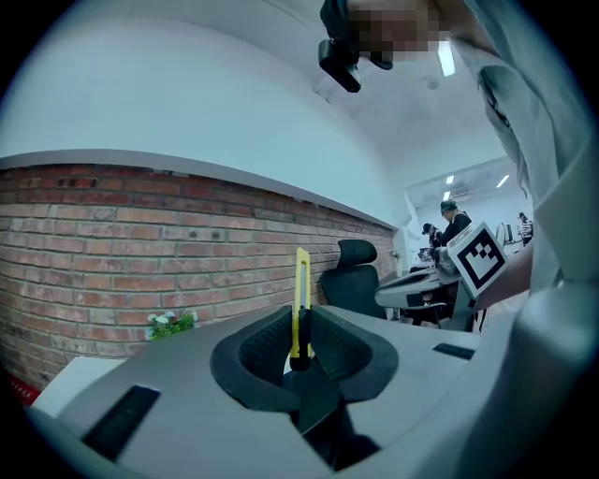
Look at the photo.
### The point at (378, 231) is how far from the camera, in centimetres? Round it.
172 centimetres or so.

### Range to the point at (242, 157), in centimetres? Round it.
Its depth is about 50 centimetres.

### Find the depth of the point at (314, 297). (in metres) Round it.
Roughly 0.81 metres.

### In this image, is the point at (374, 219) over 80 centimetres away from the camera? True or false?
true

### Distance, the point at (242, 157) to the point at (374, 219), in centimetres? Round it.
That's roughly 135 centimetres.

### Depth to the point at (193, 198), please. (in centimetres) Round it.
The depth is 49 centimetres.

